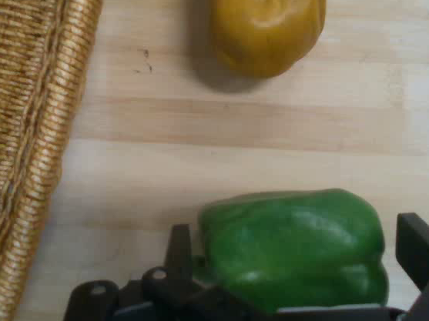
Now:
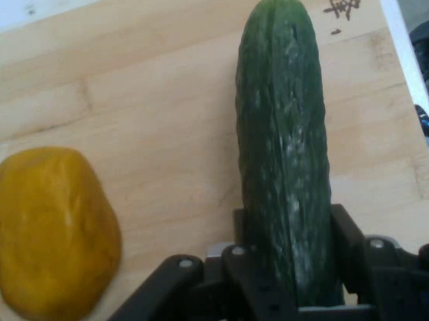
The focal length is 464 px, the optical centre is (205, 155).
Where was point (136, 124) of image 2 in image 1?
out of view
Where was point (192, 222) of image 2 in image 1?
[391, 25]
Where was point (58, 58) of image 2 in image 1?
out of view
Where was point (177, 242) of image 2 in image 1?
[368, 42]
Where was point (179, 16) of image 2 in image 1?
out of view
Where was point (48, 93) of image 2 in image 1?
out of view
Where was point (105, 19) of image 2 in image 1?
out of view
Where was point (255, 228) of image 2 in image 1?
out of view
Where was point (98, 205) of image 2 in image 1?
out of view
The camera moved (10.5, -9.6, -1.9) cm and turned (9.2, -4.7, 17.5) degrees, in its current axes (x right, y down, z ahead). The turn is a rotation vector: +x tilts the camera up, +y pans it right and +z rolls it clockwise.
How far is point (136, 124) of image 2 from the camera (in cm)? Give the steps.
In image 1: out of view, so can't triangulate
Estimated depth ~ 27.6 cm
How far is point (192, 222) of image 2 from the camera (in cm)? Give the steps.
In image 1: (391, 25)
Lens distortion: small
Without the rotation = (391, 25) rotated by (-9.2, 4.7, -17.5) degrees = (391, 44)
Disparity in x = 391 - 192 = 199 px
Pixels from centre = 391 - 205 = 186 px
Depth = (focal length * move right - pixels from centre * move ahead) / disparity = (464 * 10.5 - 186 * (-1.9)) / 199 = (4872 - (-353.4)) / 199 = 5225.4 / 199 = 26.3 cm
